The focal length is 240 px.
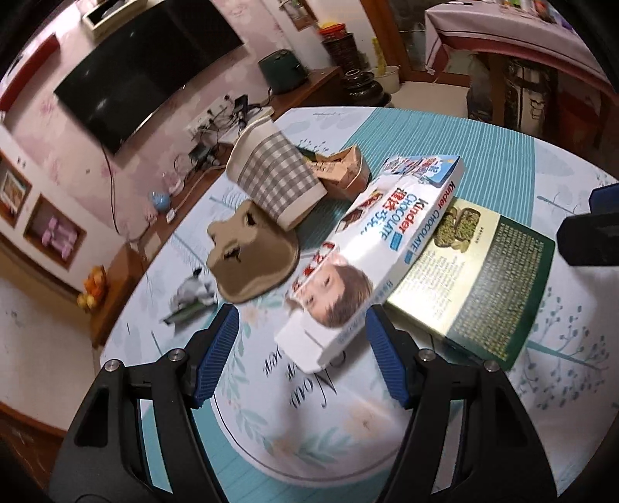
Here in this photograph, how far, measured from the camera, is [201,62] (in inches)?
42.11

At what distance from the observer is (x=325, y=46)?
1360 millimetres

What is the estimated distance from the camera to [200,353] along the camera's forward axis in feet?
0.246

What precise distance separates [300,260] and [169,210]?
50.30 inches

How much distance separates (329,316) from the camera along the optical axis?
0.126 metres

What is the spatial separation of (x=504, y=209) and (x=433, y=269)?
0.102 metres

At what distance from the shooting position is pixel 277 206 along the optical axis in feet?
0.647

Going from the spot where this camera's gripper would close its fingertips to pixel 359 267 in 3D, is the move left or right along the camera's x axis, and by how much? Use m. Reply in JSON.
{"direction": "right", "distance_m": 0.031}

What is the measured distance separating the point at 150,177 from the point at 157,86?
0.559m

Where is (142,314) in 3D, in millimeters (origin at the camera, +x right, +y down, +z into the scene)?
(-245, 105, 290)

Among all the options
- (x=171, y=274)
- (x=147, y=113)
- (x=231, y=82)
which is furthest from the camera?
(x=231, y=82)

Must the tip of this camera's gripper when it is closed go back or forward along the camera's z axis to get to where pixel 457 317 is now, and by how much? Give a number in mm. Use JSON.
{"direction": "back", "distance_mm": 27}

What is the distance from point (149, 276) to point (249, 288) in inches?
9.35

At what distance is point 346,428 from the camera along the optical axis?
0.393 feet

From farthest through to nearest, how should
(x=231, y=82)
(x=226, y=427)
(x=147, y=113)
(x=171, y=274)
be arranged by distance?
(x=231, y=82)
(x=147, y=113)
(x=171, y=274)
(x=226, y=427)

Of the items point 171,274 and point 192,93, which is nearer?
point 171,274

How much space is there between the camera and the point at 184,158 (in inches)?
50.90

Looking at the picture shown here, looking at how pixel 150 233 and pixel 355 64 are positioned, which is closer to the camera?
pixel 150 233

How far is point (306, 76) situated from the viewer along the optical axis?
140.7 cm

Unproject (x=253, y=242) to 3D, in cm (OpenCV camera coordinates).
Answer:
(-4.2, -0.1, 19.2)

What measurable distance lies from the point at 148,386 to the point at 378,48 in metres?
2.270

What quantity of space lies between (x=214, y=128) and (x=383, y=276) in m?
1.551

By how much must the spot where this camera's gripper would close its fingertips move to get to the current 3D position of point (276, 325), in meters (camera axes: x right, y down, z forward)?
(-0.023, 0.031, 0.056)

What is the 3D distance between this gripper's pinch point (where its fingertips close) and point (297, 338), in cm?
2.1

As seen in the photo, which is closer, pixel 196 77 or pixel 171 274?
pixel 171 274

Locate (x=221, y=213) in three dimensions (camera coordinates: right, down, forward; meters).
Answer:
(-0.116, -0.044, 0.317)

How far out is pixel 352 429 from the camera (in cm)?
11.8
